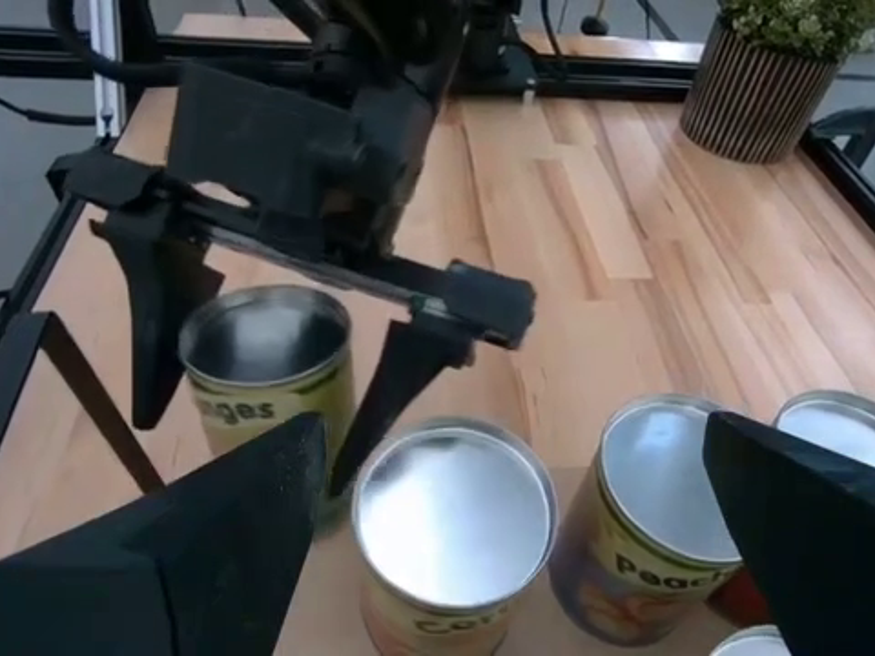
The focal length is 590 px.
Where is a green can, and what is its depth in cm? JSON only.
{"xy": [265, 394], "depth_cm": 21.9}
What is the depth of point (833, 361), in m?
0.452
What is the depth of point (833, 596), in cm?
7.6
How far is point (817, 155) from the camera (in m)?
0.649
